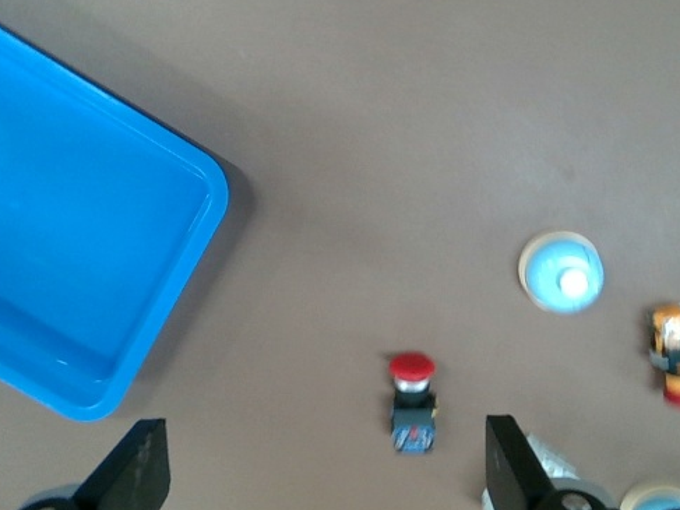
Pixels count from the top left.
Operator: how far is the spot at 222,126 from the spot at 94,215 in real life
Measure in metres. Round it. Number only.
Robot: 0.14
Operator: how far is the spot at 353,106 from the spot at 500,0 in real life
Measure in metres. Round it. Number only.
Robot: 0.14
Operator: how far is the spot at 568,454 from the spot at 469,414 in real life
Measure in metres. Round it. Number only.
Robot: 0.10
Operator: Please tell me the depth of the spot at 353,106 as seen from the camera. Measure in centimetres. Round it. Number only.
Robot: 43
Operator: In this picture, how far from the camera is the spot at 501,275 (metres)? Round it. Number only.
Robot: 0.45
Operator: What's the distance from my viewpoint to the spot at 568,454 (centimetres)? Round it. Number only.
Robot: 48
